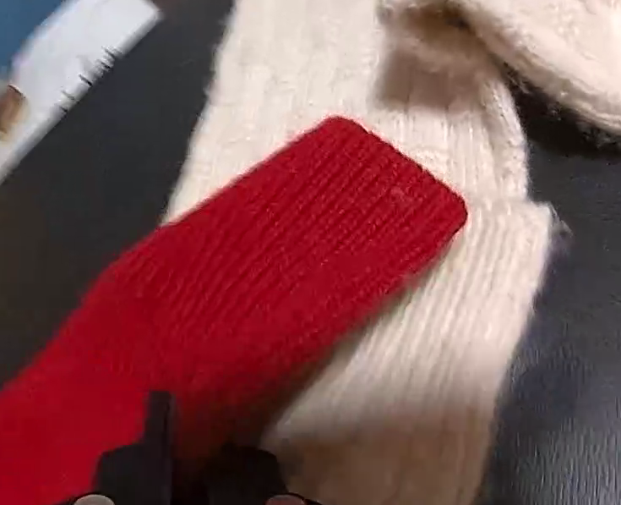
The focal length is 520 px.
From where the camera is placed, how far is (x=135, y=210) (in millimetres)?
240

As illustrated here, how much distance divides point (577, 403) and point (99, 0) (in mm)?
646

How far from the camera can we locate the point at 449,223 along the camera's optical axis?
139 millimetres

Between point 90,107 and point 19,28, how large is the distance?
0.537 meters

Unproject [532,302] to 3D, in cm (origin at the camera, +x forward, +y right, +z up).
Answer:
(14.5, 6.7, -1.4)

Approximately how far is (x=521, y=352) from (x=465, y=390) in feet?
0.080

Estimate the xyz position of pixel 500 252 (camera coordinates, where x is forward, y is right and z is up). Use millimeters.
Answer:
(144, 55, 0)

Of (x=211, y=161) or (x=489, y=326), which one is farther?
(x=211, y=161)

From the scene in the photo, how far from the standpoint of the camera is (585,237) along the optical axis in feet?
0.494

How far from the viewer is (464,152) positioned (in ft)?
0.541

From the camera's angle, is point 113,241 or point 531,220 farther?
point 113,241

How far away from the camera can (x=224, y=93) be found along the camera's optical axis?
23.5 centimetres

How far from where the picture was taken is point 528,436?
0.434 ft

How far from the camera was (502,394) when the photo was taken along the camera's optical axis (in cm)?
14.0

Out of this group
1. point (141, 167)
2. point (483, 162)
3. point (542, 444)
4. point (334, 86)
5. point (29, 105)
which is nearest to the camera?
point (542, 444)

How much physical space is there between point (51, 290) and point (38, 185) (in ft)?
0.293

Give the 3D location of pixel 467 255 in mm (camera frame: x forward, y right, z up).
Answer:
(143, 45, 0)

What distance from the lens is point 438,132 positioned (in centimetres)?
17.2

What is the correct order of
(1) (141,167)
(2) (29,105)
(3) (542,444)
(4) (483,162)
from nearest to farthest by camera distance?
(3) (542,444) < (4) (483,162) < (1) (141,167) < (2) (29,105)

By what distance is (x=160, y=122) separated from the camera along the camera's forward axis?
265mm

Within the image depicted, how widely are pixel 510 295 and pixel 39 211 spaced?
0.851 ft

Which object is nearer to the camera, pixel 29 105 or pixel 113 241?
pixel 113 241

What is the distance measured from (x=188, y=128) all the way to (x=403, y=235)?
0.500 feet
